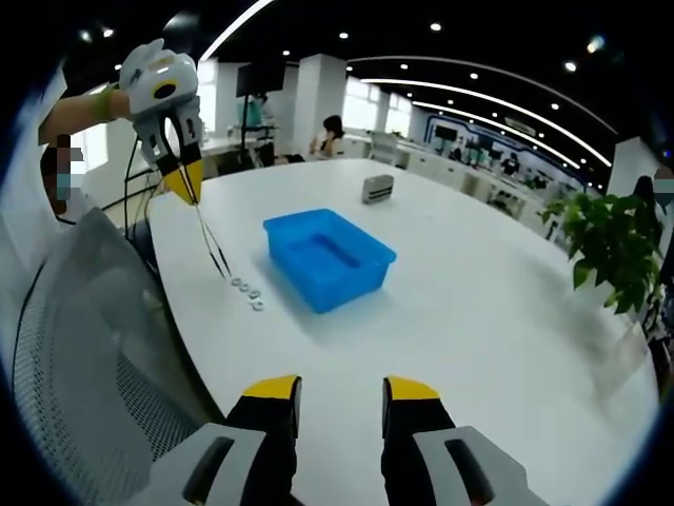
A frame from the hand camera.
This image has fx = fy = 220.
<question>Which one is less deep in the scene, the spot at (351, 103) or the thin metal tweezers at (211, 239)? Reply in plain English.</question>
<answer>The thin metal tweezers at (211, 239).</answer>
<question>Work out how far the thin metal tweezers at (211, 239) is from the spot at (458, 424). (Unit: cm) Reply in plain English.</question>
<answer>approx 45.2 cm</answer>
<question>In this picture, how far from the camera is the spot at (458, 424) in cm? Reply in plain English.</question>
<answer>The camera is 15.5 cm from the spot at (458, 424).</answer>
